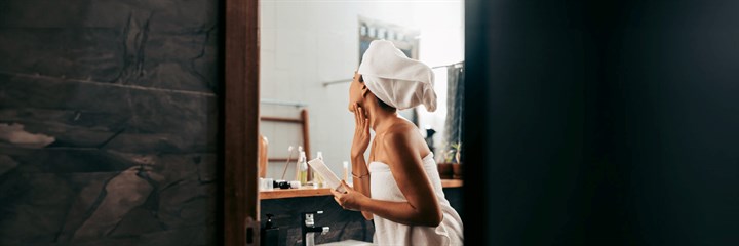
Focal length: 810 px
[request] How far does the white towel wrapped on head at (397, 77) lie from the point of view of this shot in metres?
[reply] 3.20 metres
[request] how far away is the spot at pixel (282, 56) from the camera in this shot
Give it in metres.
[reply] 4.48 metres
[request] What's the camera depth reading for the wooden shelf at (327, 192) in metres?
[reply] 3.74 metres
[request] How far back from the lens is the spot at pixel (535, 133) in metres?
[reply] 1.54 metres
[request] Q: distance between the white towel wrapped on head at (397, 77) and the wooden shelf at (327, 192) in metres?
[reply] 0.80 metres
